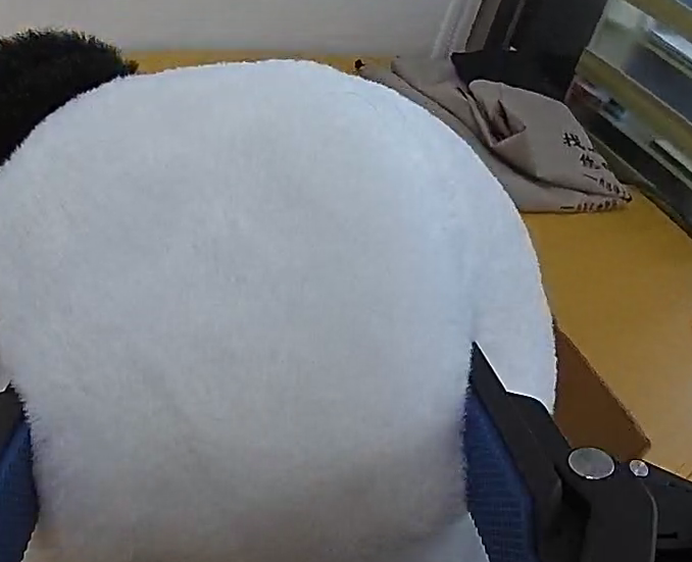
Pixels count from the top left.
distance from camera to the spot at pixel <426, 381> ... 101 mm
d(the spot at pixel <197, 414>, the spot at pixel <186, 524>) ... 19 mm
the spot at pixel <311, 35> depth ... 928 mm
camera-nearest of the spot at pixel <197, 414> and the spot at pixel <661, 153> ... The spot at pixel <197, 414>
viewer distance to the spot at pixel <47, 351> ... 89 mm
